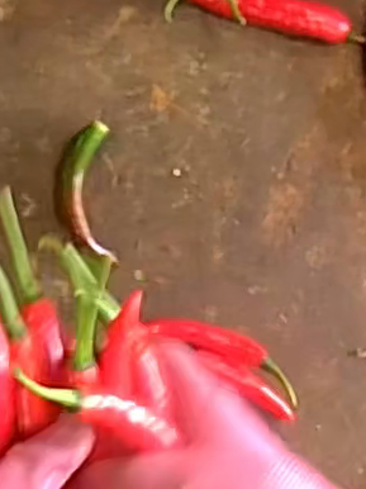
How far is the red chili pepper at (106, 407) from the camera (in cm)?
34.7
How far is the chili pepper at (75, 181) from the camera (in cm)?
50.3
